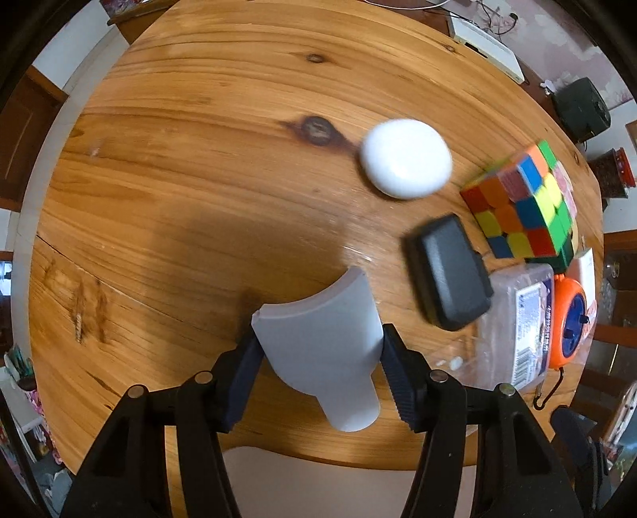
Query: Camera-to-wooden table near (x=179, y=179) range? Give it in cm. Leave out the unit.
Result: 11.9
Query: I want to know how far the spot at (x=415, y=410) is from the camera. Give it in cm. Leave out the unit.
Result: 6.1
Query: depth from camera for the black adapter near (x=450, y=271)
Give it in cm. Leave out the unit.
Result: 11.2
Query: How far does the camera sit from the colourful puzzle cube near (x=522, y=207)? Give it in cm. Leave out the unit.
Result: 8.8
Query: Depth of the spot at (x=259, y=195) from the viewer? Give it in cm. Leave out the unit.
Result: 12.3
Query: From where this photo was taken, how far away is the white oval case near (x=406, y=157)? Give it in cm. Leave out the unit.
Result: 10.9
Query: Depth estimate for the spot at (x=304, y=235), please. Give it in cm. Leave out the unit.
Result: 12.5
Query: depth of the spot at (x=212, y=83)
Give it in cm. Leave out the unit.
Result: 12.0
